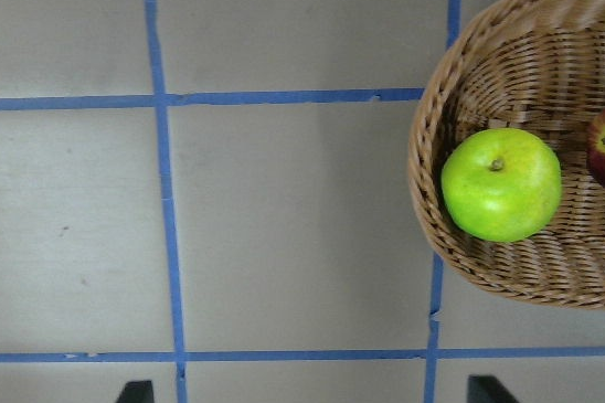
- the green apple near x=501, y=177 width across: 3.2 inches
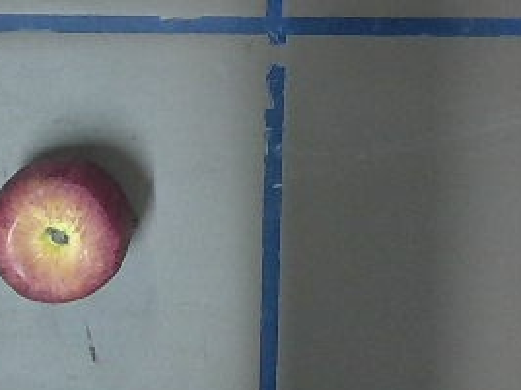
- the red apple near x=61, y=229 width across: 3.0 inches
